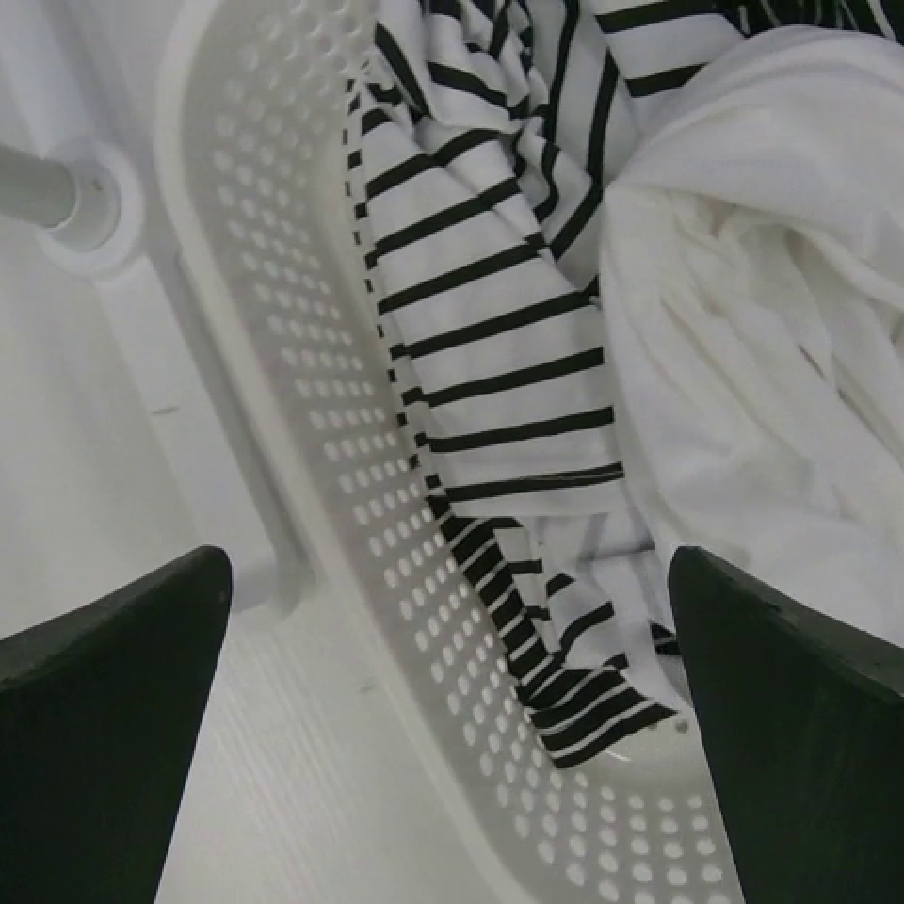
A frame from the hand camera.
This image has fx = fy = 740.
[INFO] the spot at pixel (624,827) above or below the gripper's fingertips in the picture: below
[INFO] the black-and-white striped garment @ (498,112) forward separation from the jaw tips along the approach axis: 14.5 centimetres
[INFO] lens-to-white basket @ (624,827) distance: 26.0 centimetres
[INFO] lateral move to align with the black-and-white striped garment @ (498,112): 1.4 centimetres right
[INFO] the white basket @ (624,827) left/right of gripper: right
